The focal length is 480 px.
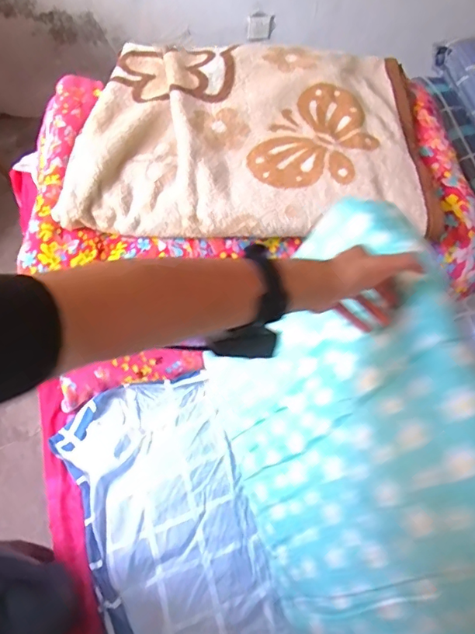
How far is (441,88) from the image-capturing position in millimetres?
1252

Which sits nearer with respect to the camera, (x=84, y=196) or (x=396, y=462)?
(x=396, y=462)

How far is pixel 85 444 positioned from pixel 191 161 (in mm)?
560

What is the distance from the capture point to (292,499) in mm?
645

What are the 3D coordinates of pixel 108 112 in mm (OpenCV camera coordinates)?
(-243, -385, 903)

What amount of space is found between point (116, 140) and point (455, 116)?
848 mm

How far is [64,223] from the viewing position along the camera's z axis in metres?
0.819

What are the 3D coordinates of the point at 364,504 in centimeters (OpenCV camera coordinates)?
(13.8, 20.4, 52.3)

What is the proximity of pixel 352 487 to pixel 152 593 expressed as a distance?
0.436 metres

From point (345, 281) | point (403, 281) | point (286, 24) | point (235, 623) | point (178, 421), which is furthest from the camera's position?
point (286, 24)

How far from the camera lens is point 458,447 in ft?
1.392

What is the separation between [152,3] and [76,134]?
939mm

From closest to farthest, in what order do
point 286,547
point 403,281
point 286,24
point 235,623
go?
point 403,281, point 286,547, point 235,623, point 286,24

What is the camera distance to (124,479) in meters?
0.857

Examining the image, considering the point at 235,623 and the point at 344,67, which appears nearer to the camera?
the point at 235,623

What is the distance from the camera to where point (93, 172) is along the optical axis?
79.8 cm

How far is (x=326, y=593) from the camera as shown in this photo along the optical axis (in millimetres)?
585

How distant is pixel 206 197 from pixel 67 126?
0.343 metres

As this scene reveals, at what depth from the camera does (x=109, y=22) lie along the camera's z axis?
5.198 feet

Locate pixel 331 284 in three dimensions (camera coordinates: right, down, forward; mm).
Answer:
(86, -29, 439)

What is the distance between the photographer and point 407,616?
48.1cm

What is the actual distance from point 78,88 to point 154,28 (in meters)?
0.790

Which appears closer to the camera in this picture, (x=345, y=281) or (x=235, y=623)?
(x=345, y=281)
